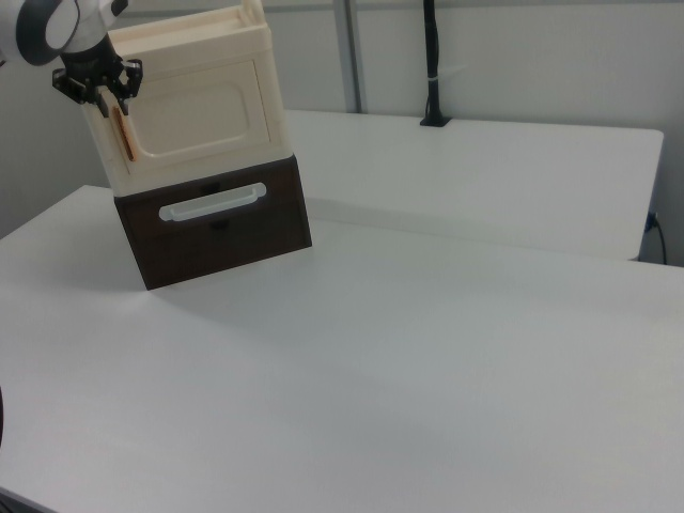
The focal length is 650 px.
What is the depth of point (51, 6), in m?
0.759
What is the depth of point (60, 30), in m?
0.782
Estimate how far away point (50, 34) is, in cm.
76.8
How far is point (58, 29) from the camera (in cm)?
77.8
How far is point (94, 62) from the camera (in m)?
0.927
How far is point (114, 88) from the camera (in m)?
1.005
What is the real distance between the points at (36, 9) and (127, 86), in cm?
28.6
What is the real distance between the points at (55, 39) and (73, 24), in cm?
3.8
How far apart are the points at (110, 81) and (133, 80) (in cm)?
3.4
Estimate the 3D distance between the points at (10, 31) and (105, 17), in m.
0.174
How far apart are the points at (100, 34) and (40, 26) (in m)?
0.151
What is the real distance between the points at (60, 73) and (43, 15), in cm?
24.4
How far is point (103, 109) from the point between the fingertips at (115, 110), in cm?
2.6
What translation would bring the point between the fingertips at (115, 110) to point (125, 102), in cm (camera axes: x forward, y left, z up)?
-2.5, -2.4, 0.8
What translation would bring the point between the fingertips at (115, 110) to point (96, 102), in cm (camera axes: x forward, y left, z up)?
-4.5, 1.5, 0.4
